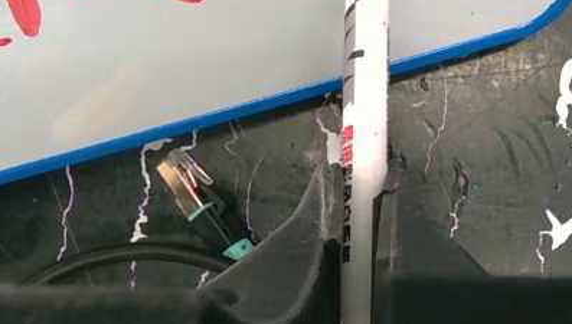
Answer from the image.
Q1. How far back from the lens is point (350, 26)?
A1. It's roughly 134 mm from the lens.

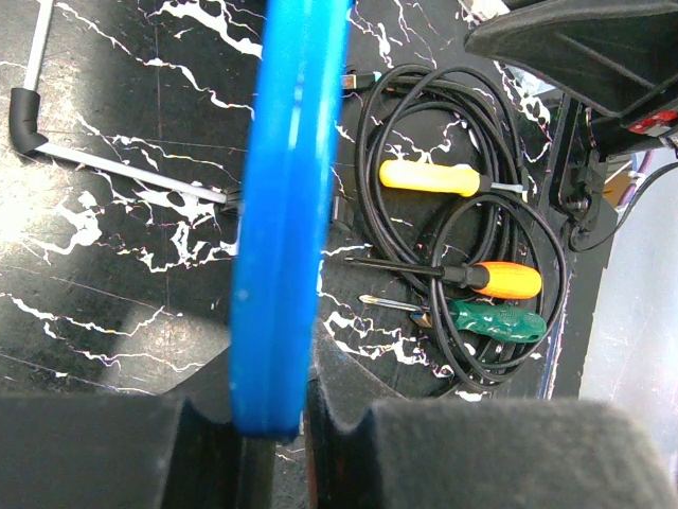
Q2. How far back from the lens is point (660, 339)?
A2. It's roughly 561 mm from the lens.

